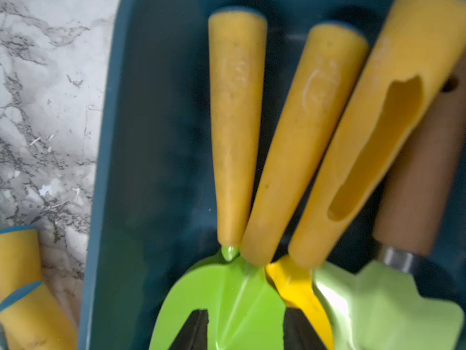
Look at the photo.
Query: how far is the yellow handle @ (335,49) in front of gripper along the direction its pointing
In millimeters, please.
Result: 38mm forward.
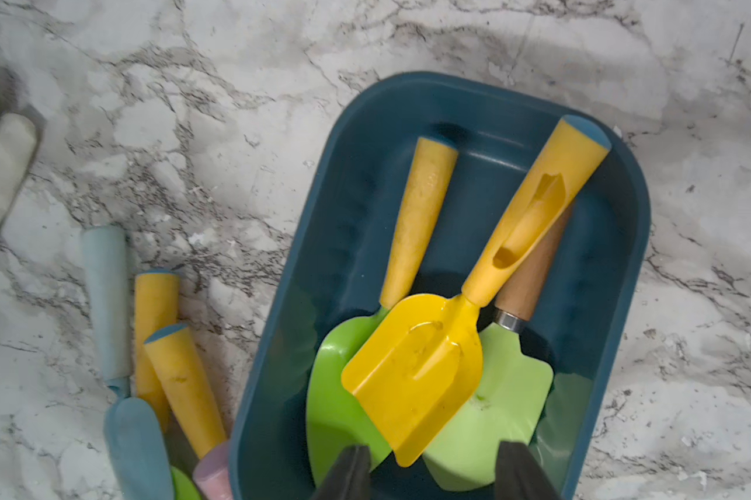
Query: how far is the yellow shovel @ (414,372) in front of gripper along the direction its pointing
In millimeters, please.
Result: 102mm forward.
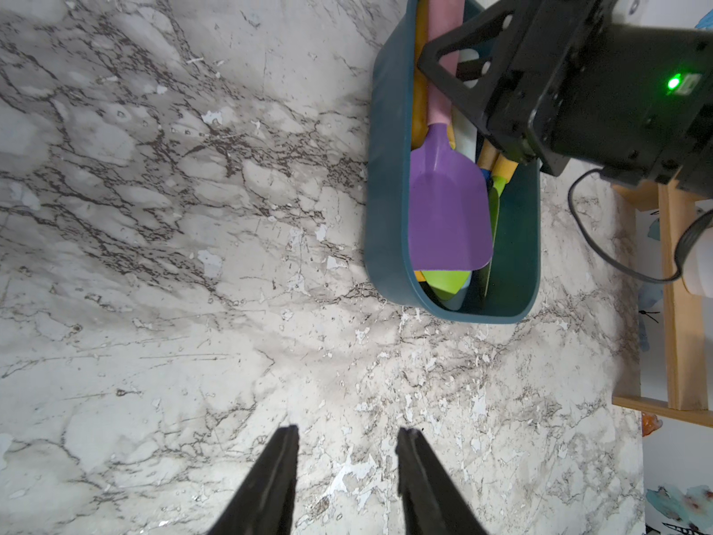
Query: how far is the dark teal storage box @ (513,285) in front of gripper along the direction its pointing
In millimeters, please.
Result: 181mm forward.
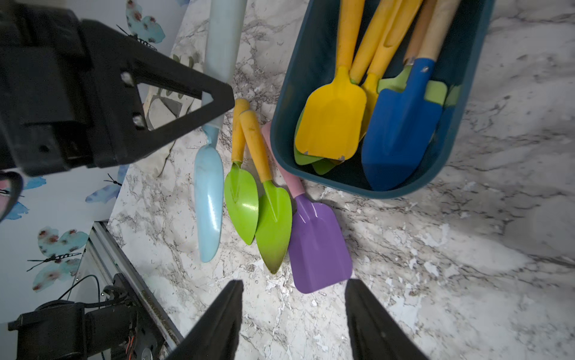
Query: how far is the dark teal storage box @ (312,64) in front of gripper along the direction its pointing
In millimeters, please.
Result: 222mm forward.
